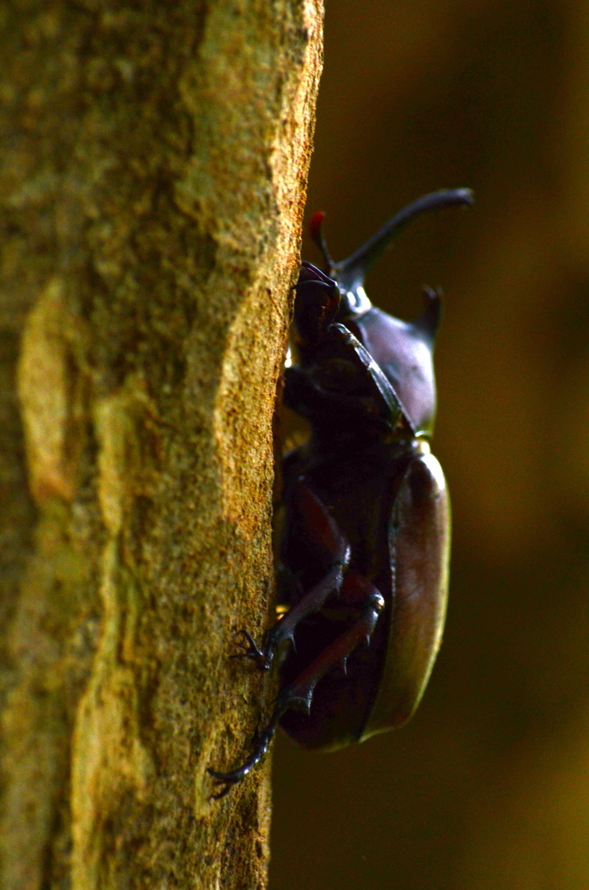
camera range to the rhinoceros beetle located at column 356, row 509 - 10.5 cm
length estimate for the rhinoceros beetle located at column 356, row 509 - 4.7 cm
